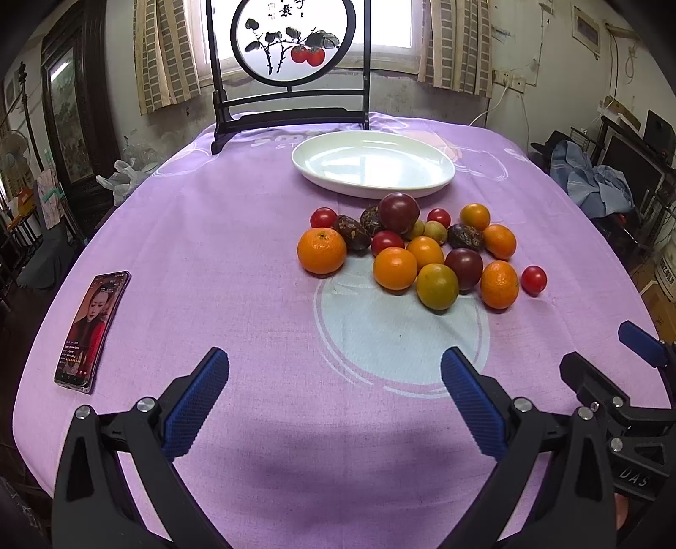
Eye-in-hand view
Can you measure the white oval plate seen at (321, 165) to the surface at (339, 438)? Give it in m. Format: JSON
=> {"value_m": 0.387}
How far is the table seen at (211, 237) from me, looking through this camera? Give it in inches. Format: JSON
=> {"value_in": 11.4}
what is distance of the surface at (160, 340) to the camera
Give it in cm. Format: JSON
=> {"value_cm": 19.7}
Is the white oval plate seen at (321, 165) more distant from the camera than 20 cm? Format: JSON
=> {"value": true}
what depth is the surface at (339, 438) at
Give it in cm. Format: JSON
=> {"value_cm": 15.0}
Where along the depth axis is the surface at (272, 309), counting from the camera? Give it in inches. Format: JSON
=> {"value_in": 8.8}
